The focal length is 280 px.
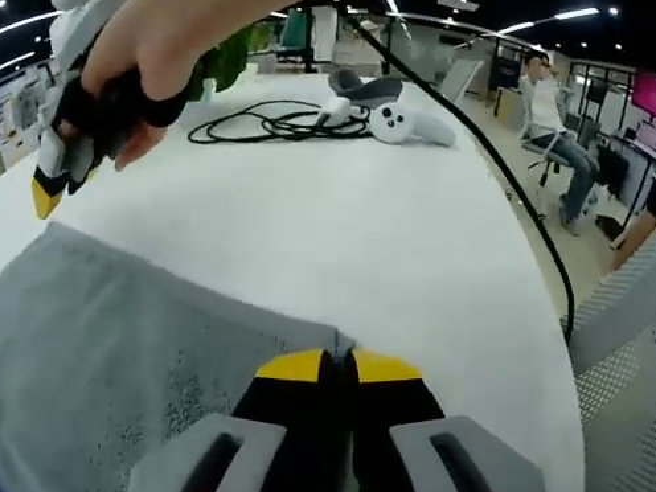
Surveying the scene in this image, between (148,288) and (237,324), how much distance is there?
2.73 inches

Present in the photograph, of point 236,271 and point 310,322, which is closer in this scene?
point 310,322

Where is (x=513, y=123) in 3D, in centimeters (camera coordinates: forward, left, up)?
(398.8, -342.1, 222.2)

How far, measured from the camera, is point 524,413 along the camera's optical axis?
0.312ft

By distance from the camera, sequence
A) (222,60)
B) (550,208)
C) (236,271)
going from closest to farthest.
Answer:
(236,271), (222,60), (550,208)

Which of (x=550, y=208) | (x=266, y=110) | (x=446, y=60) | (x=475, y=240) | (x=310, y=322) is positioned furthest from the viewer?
(x=446, y=60)

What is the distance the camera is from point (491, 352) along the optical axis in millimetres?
127

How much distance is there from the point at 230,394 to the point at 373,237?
0.474ft

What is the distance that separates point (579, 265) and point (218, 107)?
2.265 metres

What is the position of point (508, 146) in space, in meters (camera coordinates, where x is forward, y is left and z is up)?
(3.069, -2.451, 1.331)

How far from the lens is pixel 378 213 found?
0.231 meters

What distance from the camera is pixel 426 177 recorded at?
0.296 metres

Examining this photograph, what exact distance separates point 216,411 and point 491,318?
157 mm

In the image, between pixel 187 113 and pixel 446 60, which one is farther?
pixel 446 60

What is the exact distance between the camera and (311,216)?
225mm

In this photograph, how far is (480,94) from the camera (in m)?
4.869

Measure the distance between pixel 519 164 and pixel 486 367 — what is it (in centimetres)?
337.4

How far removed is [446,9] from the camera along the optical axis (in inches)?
159.94

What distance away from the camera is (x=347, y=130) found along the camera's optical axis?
1.313 ft

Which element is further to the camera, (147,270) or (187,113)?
(187,113)

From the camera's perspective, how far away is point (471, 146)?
1.347ft

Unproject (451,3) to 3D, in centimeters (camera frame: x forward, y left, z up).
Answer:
(376.2, -249.4, 504.2)

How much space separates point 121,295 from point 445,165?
36.6 centimetres
